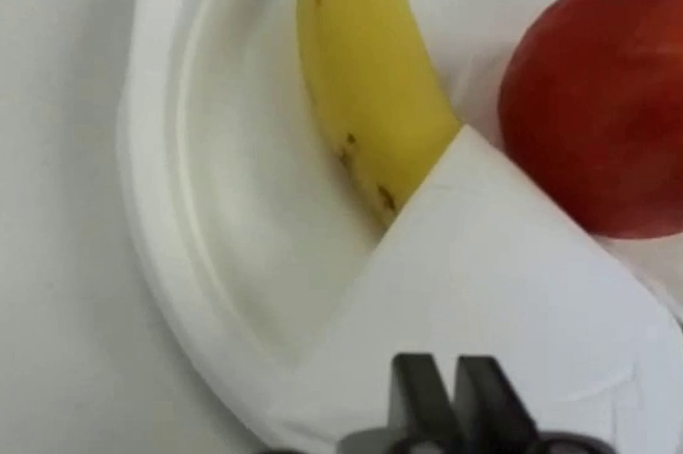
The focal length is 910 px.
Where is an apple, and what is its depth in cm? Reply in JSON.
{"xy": [636, 99], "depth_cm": 22.6}
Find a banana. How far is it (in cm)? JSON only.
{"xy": [373, 59], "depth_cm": 24.7}
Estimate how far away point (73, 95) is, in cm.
26.0
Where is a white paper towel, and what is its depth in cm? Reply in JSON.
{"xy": [526, 296], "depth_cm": 21.3}
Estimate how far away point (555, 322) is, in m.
0.21
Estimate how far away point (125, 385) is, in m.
0.27
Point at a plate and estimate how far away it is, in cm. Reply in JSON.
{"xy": [252, 196], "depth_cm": 27.1}
